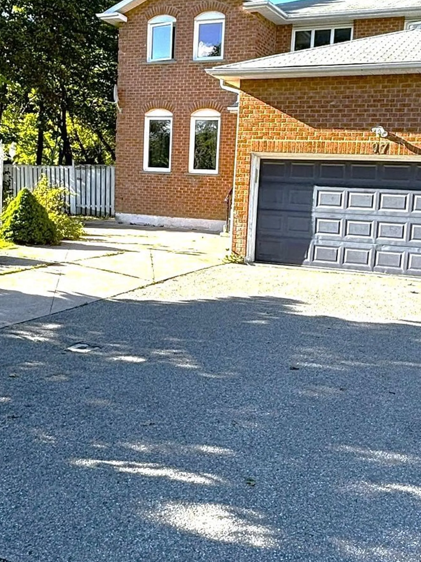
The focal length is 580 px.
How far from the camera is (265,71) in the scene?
10.7 metres

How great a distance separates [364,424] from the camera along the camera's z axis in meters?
4.45

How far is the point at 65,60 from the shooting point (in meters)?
19.5

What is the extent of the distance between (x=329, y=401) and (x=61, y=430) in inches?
85.7

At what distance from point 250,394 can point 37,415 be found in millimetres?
1730

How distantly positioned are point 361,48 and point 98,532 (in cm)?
1064

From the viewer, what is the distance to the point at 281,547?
9.55 feet

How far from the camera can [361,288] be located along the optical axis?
31.0ft

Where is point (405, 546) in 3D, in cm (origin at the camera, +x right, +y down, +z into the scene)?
(99, 134, 296)

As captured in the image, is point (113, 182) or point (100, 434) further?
point (113, 182)

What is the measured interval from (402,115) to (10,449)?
8.60 metres

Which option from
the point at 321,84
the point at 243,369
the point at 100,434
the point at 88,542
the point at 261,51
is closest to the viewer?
the point at 88,542

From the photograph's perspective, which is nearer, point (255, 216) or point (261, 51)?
point (255, 216)

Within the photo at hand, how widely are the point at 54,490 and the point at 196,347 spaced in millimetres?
2997

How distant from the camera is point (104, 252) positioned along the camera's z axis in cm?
1222

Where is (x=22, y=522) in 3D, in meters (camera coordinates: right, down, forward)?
(-0.97, 1.25, 3.06)

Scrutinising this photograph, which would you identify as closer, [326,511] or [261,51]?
[326,511]

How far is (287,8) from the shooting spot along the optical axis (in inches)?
685

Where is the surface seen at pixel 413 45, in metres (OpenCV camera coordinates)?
(3.86, -4.47, 10.71)

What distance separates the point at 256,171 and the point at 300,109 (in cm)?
142

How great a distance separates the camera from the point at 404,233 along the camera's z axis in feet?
33.2

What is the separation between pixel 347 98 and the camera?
10304 mm

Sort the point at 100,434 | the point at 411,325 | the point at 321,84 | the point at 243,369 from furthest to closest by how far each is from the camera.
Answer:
the point at 321,84
the point at 411,325
the point at 243,369
the point at 100,434
